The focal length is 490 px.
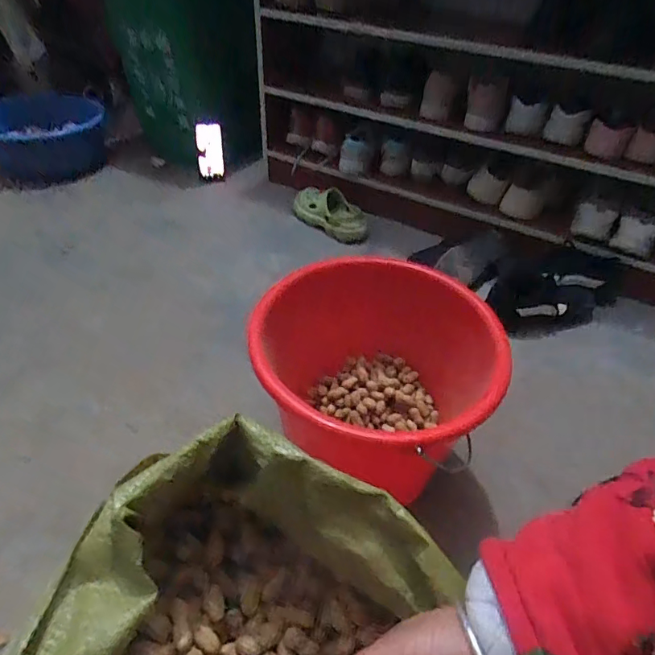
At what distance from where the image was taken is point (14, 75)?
3.692 ft

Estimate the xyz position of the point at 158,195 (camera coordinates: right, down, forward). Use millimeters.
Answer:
(-400, -312, 1160)

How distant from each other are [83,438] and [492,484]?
644 millimetres

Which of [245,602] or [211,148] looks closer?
[245,602]

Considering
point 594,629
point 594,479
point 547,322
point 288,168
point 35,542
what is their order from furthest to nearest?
point 288,168
point 547,322
point 594,479
point 35,542
point 594,629

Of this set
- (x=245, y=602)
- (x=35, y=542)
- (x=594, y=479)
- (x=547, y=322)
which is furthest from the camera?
(x=547, y=322)

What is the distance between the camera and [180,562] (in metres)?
0.376

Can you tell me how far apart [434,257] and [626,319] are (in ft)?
1.319

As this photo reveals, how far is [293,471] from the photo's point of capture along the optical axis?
0.314m

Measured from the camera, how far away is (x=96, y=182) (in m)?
1.111

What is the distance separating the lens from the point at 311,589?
0.385 meters

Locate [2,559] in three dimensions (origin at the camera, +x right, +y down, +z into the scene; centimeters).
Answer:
(-40.3, 28.8, 60.7)

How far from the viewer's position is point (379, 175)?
1109 mm

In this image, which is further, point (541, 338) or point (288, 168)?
point (288, 168)

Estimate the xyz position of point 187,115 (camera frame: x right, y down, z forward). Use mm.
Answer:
(-302, -459, 1058)

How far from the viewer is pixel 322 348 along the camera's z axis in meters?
0.772

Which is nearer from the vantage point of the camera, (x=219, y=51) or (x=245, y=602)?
(x=245, y=602)

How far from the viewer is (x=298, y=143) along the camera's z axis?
3.735 feet

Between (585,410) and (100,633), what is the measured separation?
0.860 meters

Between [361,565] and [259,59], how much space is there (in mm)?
974

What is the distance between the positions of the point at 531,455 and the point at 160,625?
659 mm

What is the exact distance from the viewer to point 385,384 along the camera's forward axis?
0.766 m

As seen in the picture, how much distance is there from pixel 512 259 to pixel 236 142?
68.1cm
